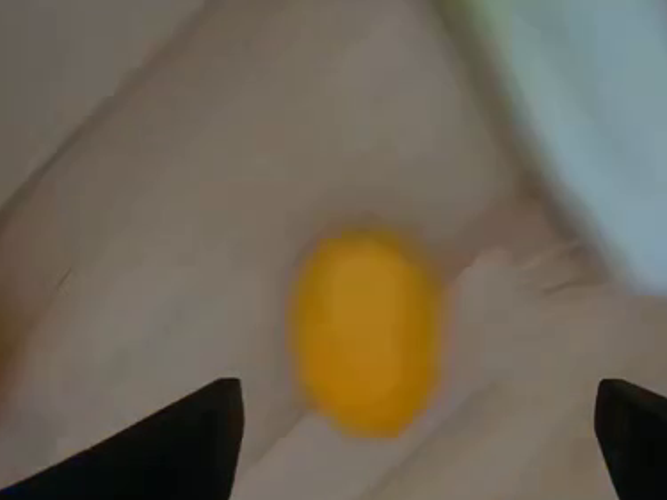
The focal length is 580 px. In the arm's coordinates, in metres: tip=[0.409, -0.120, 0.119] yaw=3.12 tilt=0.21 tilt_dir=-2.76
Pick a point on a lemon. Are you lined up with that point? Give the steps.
Lemon: pixel (365, 330)
Spot straight below the gripper: (356, 302)
Offset right in the image ~ 0.002 m
Offset up in the image ~ -0.009 m
Image right, in the arm's axes = (cos(yaw), sin(yaw)) = (cos(3.12), sin(3.12)) = (-1.000, 0.022)
Image up, in the arm's axes = (-sin(yaw), cos(yaw)) = (-0.022, -1.000)
Move = offset right * image right + offset up * image up = 0.002 * (-1.000, 0.022) + (-0.009) * (-0.022, -1.000) = (-0.002, 0.009) m
Target = tip + move = (0.409, -0.120) + (-0.002, 0.009) = (0.407, -0.111) m
Length of the move = sqrt((-0.002)**2 + 0.009**2) = 0.009 m
Lined up (within 0.02 m)? 0.009 < 0.02, so yes
